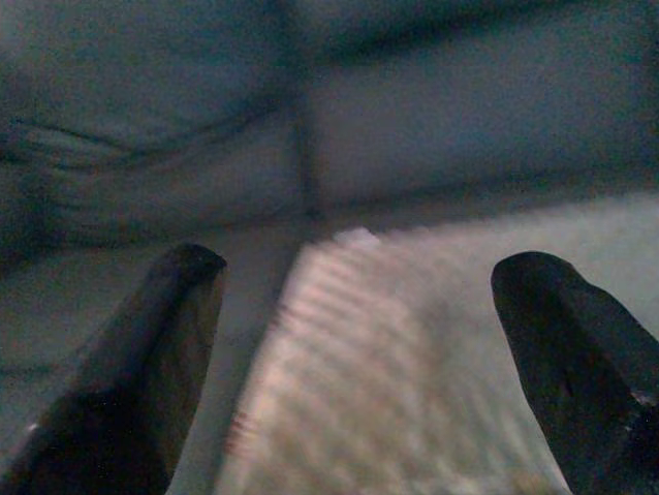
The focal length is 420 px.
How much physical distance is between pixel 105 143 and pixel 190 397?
0.67 m

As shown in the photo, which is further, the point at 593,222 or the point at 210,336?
the point at 593,222

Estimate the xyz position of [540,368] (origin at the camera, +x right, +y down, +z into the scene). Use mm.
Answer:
(40, 23, 79)

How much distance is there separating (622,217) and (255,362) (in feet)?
1.17

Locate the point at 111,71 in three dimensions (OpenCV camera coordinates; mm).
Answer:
(-316, -254, 601)

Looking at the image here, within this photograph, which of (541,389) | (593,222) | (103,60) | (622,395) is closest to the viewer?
(622,395)

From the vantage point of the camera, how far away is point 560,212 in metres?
0.41

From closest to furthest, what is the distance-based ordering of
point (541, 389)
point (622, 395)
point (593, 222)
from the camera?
point (622, 395), point (541, 389), point (593, 222)

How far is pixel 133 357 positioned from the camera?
0.06 m

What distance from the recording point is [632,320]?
6.9 centimetres

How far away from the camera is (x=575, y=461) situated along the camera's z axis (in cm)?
6.9

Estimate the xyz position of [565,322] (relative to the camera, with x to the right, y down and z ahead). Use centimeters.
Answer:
(4.1, 1.3, 7.1)

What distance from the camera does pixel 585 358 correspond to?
2.58 inches

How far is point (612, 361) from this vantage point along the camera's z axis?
0.06 m

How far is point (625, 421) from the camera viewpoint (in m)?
0.06

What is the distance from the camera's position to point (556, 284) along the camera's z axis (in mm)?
80

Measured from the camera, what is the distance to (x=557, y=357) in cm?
7.2

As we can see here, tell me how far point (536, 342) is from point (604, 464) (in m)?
0.02

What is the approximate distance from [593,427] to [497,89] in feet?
1.95

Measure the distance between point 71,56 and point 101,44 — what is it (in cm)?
5.0

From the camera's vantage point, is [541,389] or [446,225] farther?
[446,225]

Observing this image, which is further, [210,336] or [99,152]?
[99,152]
